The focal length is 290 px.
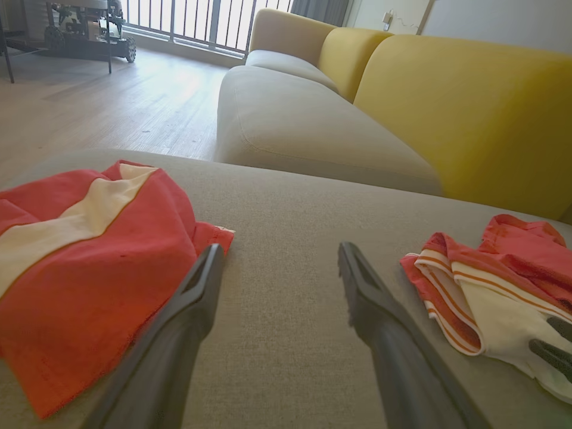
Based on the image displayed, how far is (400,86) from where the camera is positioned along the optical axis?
107.6cm

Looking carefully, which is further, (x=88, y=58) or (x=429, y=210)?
(x=88, y=58)

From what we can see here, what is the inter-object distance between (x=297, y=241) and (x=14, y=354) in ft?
0.736

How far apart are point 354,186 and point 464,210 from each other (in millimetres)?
194

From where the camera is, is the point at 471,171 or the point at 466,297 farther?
the point at 471,171

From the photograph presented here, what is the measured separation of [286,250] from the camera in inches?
11.22

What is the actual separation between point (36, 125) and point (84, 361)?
1370 millimetres

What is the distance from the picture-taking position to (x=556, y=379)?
236mm

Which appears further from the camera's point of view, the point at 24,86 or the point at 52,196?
the point at 24,86

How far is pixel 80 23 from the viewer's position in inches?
77.99

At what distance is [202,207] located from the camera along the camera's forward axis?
31.5cm

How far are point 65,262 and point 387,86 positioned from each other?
49.54 inches

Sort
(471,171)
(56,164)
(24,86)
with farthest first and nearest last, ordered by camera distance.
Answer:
(24,86), (471,171), (56,164)

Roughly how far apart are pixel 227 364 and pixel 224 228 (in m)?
0.120

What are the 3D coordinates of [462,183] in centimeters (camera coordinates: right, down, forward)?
(44.2, -7.8, 73.7)

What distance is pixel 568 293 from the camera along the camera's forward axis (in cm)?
26.0

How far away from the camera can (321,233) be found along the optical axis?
320mm

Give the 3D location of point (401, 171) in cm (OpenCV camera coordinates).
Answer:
(28.8, -10.9, 73.1)

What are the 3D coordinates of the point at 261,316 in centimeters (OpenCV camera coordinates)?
(-1.9, 7.6, 22.0)

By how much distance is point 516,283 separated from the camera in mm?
257

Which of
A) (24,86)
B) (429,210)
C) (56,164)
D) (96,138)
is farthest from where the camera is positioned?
(24,86)

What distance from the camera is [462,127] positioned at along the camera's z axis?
2.471ft

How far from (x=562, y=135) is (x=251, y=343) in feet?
2.620
